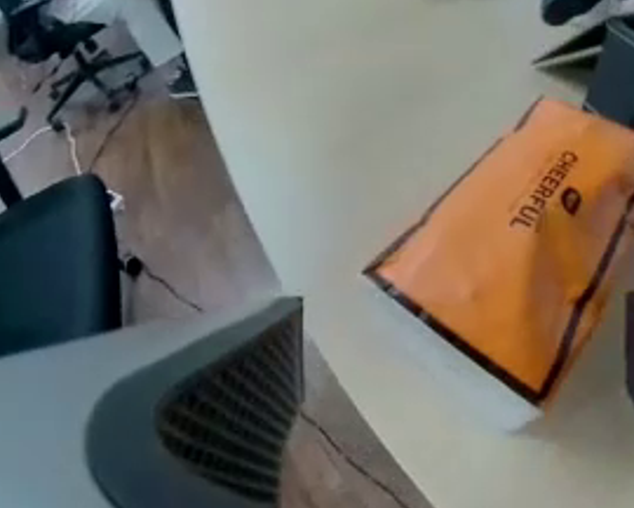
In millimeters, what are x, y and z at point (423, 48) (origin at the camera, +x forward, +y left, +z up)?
(319, -100, 212)

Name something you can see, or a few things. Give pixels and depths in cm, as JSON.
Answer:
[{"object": "pack", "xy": [529, 243], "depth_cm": 12.0}]

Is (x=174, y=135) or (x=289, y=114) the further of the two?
(x=174, y=135)

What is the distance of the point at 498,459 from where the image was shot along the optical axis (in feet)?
0.52

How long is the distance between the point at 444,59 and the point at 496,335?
0.30 meters

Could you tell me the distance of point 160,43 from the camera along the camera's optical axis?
4.504 ft

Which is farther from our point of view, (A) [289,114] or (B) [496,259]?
(A) [289,114]

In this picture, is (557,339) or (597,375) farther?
(597,375)

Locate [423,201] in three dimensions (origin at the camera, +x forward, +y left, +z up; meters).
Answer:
(0.234, -0.070, 0.034)

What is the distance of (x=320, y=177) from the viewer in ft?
0.87

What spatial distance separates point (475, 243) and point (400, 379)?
94 mm

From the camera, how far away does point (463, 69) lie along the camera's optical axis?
28.9 cm

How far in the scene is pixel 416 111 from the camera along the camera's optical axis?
276mm

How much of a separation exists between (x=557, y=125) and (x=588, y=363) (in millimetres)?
132

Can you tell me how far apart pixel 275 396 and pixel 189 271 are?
116.8 centimetres

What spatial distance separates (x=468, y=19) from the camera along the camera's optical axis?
33.4 centimetres

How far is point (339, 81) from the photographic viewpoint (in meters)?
0.32

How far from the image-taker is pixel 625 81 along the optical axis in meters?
0.17
